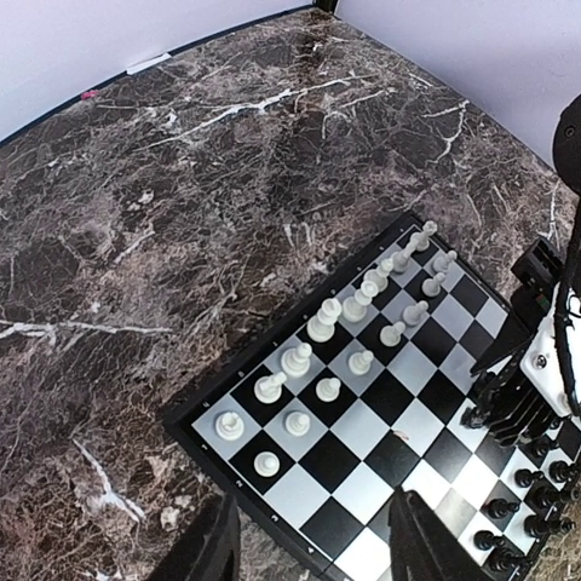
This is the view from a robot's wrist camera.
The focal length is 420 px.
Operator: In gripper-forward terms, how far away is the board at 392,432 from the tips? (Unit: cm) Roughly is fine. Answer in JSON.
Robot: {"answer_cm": 15}
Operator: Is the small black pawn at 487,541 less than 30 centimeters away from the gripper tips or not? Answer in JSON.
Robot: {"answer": true}
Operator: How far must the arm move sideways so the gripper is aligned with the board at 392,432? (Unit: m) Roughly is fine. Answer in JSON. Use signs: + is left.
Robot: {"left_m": -0.06}
